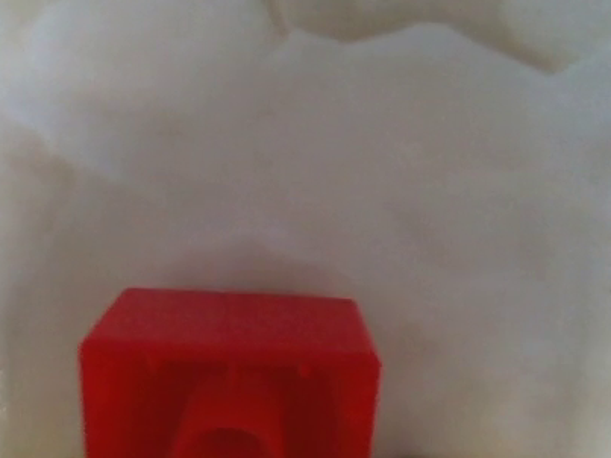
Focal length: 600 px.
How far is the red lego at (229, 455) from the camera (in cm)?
6.6
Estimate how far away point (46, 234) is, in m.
0.084
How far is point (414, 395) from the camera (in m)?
0.088
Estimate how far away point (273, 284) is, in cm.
8.4
